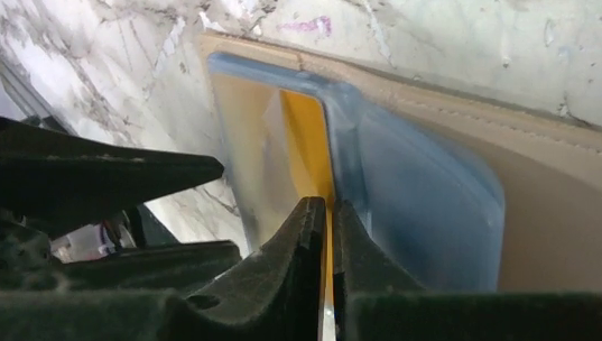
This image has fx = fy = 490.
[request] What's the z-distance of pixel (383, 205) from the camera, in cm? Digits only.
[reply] 13.1
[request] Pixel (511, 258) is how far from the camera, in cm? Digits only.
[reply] 11.5
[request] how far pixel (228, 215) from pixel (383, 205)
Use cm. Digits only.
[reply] 13.7
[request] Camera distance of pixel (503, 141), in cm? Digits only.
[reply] 10.5
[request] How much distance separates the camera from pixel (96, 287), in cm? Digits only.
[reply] 15.9
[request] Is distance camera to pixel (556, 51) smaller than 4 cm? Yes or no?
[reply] no
